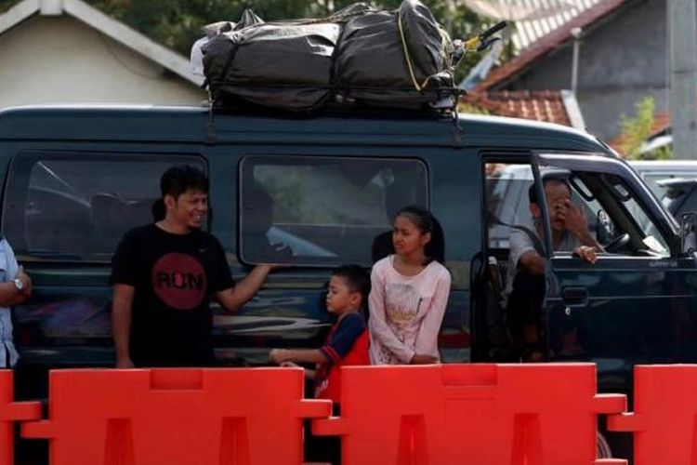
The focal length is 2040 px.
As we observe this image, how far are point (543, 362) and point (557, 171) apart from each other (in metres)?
1.01

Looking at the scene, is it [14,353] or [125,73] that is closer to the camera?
[14,353]

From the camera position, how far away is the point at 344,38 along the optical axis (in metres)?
10.6

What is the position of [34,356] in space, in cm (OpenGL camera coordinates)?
(-159, -63, -1035)

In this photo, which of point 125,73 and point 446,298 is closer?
point 446,298

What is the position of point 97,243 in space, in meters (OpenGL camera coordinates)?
(-1.28, -0.05, -10.40)

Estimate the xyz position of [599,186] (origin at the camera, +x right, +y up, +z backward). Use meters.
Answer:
(1.35, 0.25, -10.94)

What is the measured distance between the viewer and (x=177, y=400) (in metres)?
9.76

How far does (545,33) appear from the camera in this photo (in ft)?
176

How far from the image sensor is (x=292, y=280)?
10.4 metres

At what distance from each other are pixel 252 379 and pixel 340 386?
66cm

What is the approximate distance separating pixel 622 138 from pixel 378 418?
70.7 ft

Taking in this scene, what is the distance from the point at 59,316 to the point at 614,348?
2.87 meters

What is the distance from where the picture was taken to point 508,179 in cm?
1661

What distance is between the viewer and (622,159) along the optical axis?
1101cm

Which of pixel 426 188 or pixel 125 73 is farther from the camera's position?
pixel 125 73

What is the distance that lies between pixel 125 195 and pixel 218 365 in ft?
3.28

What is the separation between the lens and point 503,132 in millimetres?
10706

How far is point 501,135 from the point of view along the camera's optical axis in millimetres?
10696

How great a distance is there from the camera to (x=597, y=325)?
1060 cm

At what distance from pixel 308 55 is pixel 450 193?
1030mm
